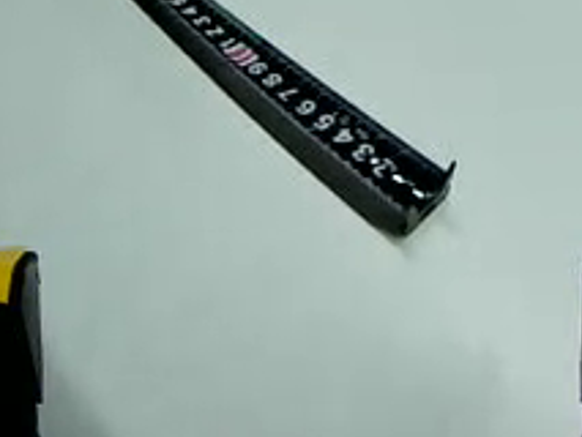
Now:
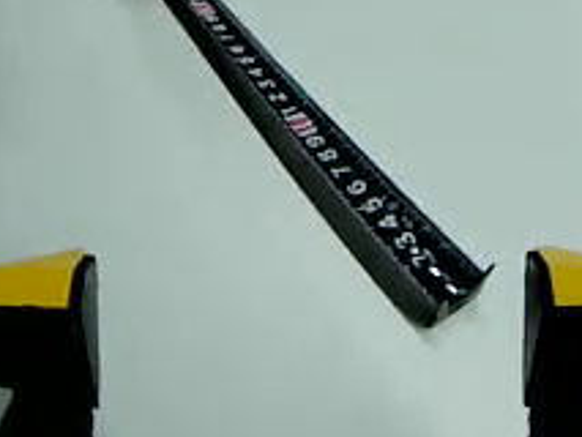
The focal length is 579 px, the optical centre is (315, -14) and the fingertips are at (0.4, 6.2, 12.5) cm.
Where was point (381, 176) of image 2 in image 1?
[328, 92]
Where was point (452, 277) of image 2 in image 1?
[416, 181]
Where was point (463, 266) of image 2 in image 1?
[425, 169]
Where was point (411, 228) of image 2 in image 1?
[367, 138]
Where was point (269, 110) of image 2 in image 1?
[208, 46]
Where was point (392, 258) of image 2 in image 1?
[352, 171]
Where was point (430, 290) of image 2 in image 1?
[396, 198]
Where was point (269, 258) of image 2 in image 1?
[230, 192]
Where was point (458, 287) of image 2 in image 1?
[423, 190]
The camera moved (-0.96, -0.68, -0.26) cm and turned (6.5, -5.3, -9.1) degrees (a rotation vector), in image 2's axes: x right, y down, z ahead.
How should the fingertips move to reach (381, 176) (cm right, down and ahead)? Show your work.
In image 1: (328, 92)
Lens distortion: too large to triangulate
Depth by eye: about 21.7 cm
Right of the camera: about 2.6 cm
Down from the camera: about 7.4 cm
Offset = (right, down, depth) - fingertips = (2.6, 7.4, 21.7) - (0.4, 6.2, 12.5) = (2.2, 1.2, 9.2) cm
Between the fingers? no
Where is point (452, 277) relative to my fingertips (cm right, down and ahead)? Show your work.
In image 1: (416, 181)
Lens distortion: too large to triangulate
Depth by eye: about 17.7 cm
Right of the camera: about 4.7 cm
Down from the camera: about 10.0 cm
Offset = (right, down, depth) - fingertips = (4.7, 10.0, 17.7) - (0.4, 6.2, 12.5) = (4.3, 3.8, 5.2) cm
Between the fingers? no
